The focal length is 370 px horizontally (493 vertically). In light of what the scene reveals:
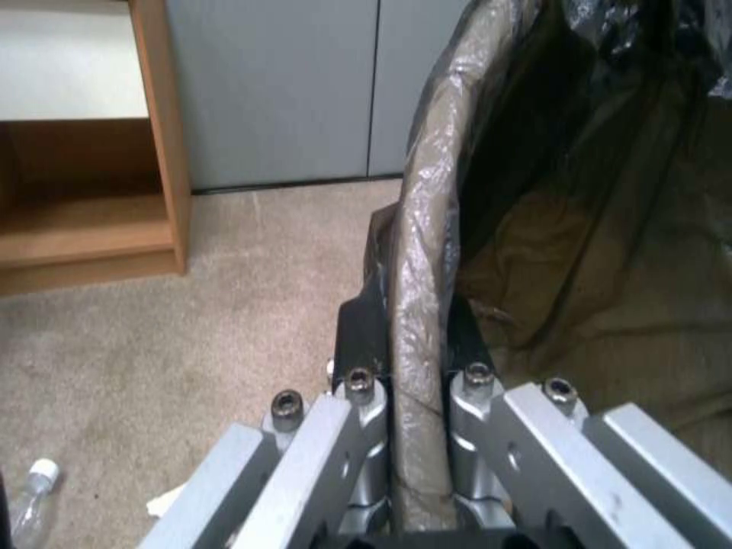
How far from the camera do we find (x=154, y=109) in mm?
690

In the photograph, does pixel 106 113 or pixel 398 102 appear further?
pixel 398 102

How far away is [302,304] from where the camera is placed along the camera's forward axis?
2.744ft

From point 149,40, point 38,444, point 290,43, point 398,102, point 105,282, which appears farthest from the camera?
point 398,102

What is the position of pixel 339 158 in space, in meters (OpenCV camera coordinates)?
(-0.076, -0.289, 1.183)

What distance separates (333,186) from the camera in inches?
47.85

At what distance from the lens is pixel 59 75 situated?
597 mm

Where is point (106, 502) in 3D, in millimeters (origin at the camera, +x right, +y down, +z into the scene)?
(-371, 243, 526)

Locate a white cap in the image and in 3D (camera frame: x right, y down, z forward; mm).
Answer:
[46, 468], at (-454, 204, 522)

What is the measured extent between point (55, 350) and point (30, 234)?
249mm

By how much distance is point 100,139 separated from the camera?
96.5 cm

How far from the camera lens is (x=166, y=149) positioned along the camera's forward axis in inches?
30.28

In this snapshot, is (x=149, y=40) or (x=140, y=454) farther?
(x=149, y=40)

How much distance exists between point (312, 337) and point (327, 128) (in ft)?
1.834

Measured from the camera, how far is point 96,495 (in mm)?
531

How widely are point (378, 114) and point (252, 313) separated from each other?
2.068 feet

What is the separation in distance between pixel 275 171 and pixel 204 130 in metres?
0.216

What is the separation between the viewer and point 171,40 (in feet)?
2.940
